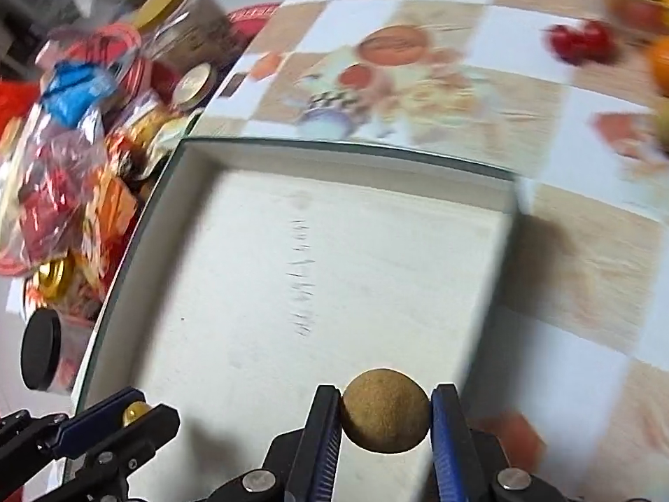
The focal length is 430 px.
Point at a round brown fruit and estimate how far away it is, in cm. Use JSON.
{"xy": [384, 411], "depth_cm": 11.1}
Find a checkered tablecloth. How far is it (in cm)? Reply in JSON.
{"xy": [638, 261], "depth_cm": 16.5}
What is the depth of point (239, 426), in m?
0.205
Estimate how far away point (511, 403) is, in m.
0.170
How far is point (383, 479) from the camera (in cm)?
17.5
